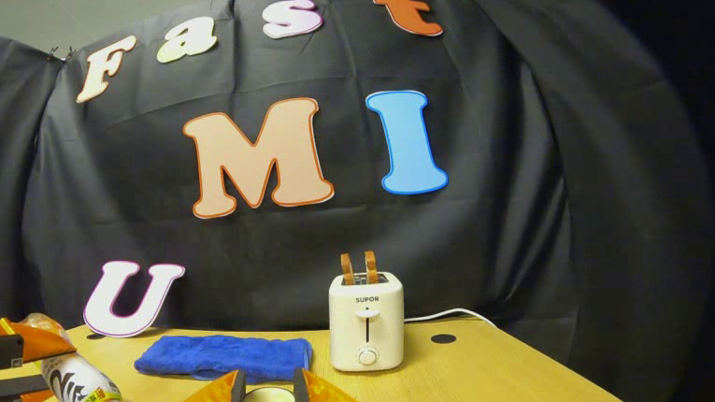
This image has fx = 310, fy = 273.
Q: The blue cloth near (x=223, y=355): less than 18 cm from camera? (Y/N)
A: N
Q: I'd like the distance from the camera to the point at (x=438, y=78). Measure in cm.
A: 79.6
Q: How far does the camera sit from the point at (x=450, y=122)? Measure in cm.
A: 76.4
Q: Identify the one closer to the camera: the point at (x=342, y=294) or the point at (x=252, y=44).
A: point at (x=342, y=294)
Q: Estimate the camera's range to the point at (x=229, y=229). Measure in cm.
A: 74.2
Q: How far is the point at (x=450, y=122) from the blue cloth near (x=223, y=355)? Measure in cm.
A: 81.1
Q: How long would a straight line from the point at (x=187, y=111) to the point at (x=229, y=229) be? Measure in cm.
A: 44.7
